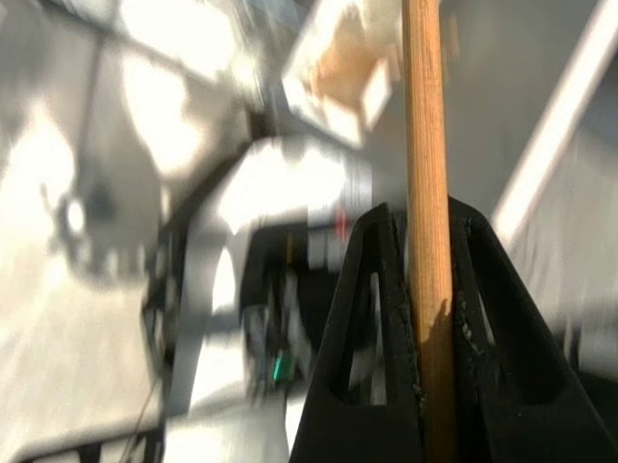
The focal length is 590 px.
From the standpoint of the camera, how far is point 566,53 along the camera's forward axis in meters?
0.352

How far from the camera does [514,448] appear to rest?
74 millimetres

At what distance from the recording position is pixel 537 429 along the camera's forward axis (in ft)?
0.248

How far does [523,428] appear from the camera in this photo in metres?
0.076

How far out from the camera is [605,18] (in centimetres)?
33.9

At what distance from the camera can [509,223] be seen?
1.161 ft
